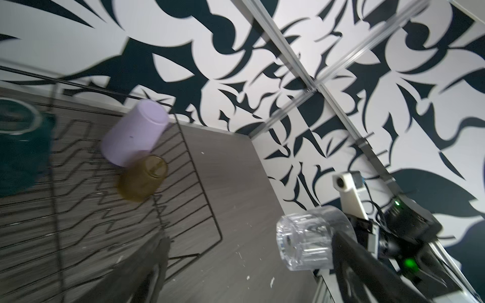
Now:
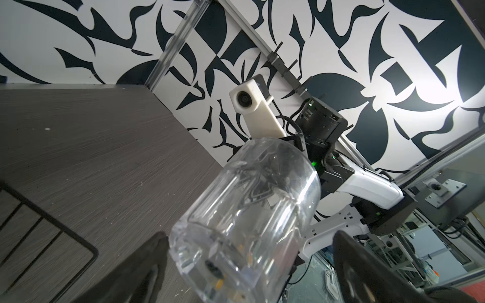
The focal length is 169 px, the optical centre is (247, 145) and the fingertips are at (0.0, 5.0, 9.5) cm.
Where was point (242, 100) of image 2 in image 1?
[339, 183]
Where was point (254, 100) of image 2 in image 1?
[345, 185]
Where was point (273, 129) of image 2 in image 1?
[357, 211]
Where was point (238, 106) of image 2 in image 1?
[336, 185]
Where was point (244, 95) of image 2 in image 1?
[340, 180]
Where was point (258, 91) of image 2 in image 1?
[351, 181]
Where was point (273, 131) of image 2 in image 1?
[357, 212]
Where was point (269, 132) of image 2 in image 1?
[354, 211]
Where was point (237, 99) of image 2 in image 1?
[336, 181]
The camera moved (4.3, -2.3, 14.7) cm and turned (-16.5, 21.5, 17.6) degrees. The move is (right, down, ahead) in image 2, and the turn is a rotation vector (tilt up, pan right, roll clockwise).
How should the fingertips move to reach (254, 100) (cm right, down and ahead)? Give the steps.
Match in image 1: (345, 185)
Lens distortion: small, but non-square pixels can throw off triangulation
Depth by eye ≈ 20.0 cm
Right of the camera ≈ 0.9 cm
Down from the camera ≈ -5.0 cm
Offset = (right, down, depth) − fingertips = (0.9, -5.0, 20.0) − (0.0, 5.0, 9.5) = (0.9, -10.0, 10.5) cm
Between the fingers? no
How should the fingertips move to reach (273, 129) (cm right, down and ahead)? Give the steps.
Match in image 1: (357, 211)
Lens distortion: small, but non-square pixels can throw off triangulation
Depth by eye ≈ 22.0 cm
Right of the camera = (x − centre x) × depth ÷ focal length = (273 − 247) × 22.0 ÷ 169 = 3.4 cm
Down from the camera = (y − centre y) × depth ÷ focal length = (129 − 145) × 22.0 ÷ 169 = -2.1 cm
Offset = (right, down, depth) − fingertips = (3.4, -2.1, 22.0) − (0.0, 5.0, 9.5) = (3.4, -7.1, 12.5) cm
Between the fingers? no
